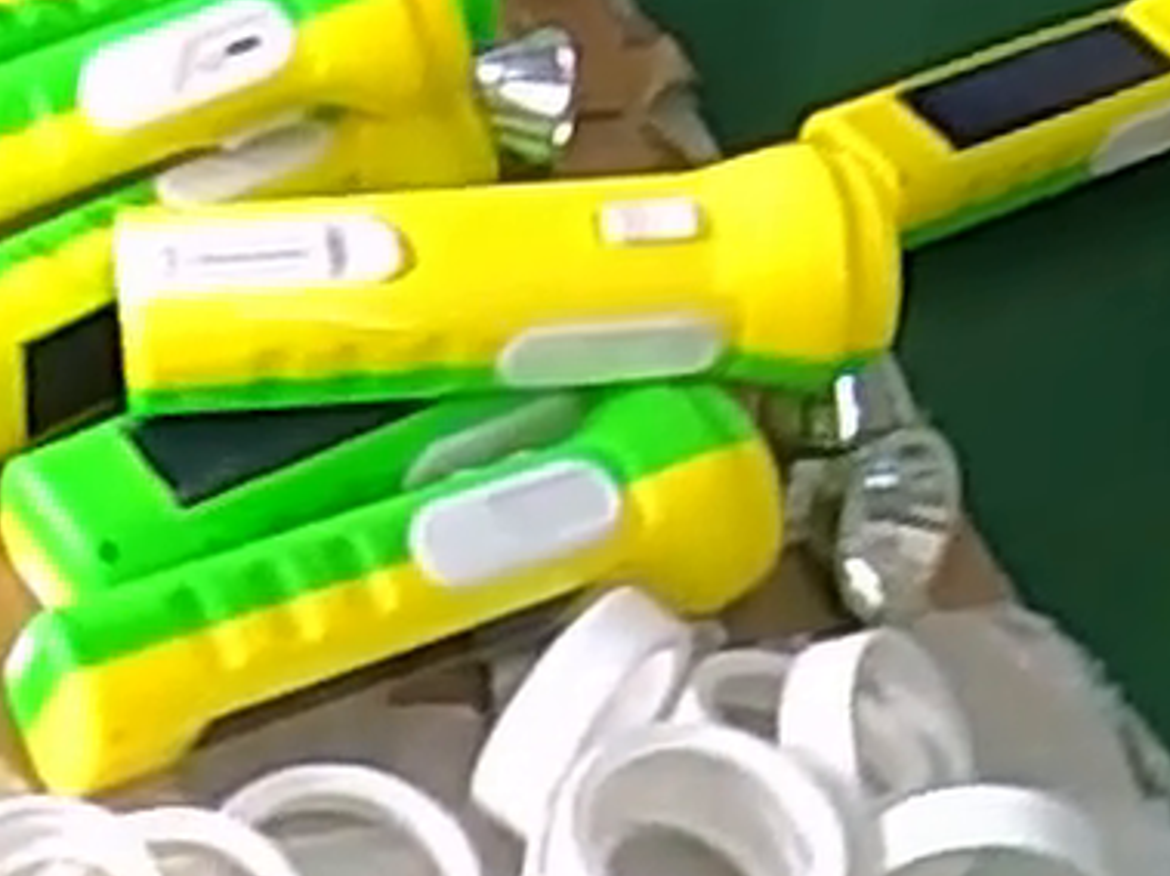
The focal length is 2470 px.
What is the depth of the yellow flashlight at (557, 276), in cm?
51.5
